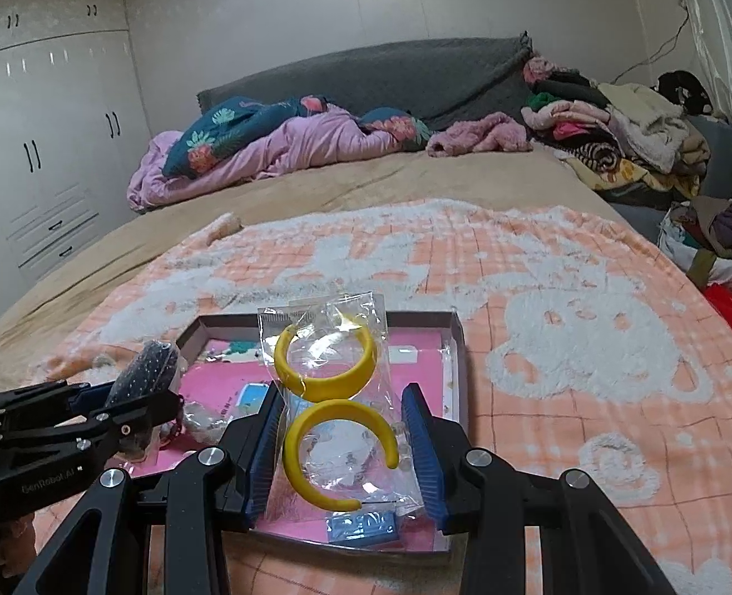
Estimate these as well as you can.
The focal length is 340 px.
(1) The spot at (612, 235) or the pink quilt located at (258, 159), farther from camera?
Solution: The pink quilt located at (258, 159) lies farther out.
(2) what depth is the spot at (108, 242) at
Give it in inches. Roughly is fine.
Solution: I'd say 43 inches.
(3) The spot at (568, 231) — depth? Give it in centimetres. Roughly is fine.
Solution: The spot at (568, 231) sits about 51 centimetres away.
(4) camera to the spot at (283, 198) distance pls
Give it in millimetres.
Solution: Around 994 millimetres.
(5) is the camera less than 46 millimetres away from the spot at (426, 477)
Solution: Nope.
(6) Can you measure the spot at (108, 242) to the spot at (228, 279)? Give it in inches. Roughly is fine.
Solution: Roughly 39 inches in a straight line.
